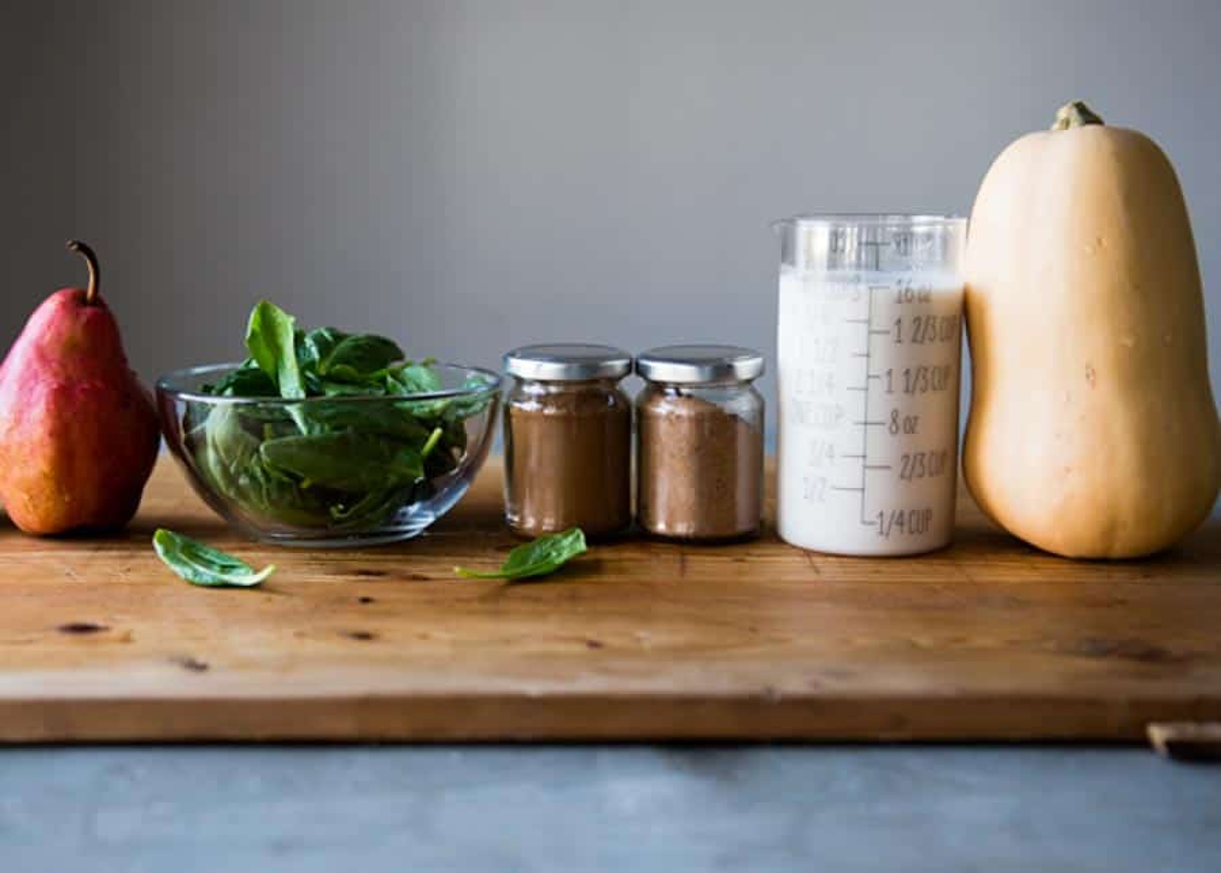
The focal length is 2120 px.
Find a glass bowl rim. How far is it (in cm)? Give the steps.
Position in the image: (345, 399)
Edges: (155, 385), (499, 388)
Span in pixels = √((499 - 155)² + (388 - 385)²) = 344 px
True span ≈ 15.1 cm
Depth = focal length · true span / span in pixels = 2120 · 15.1 / 344 = 93.1 cm
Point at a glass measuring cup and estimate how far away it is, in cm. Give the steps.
Position in the image: (868, 382)
Edges: (866, 553), (874, 217)
Span in pixels = √((874 - 866)² + (553 - 217)²) = 336 px
True span ≈ 14.4 cm
Depth = focal length · true span / span in pixels = 2120 · 14.4 / 336 = 90.9 cm
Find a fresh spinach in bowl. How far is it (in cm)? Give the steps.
Position in the image: (326, 434)
Edges: (185, 426), (464, 426)
Span in pixels = 464 - 185 = 279 px
True span ≈ 11.9 cm
Depth = focal length · true span / span in pixels = 2120 · 11.9 / 279 = 90.4 cm
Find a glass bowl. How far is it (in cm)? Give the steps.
Position in the image: (331, 456)
Edges: (174, 456), (486, 456)
Span in pixels = 486 - 174 = 312 px
True span ≈ 13.3 cm
Depth = focal length · true span / span in pixels = 2120 · 13.3 / 312 = 90.4 cm
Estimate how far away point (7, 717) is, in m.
0.740
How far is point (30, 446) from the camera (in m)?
0.922
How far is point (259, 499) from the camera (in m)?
0.902
